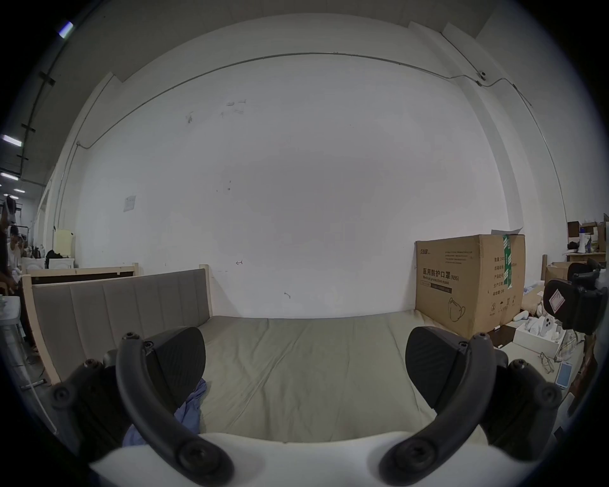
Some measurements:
- Give me the depth of point 348,233.
- about 1.19 m
- distance camera point 180,191
- about 1.25 m
- Tell me the distance between point 193,157 and point 327,139.
- about 1.15 m
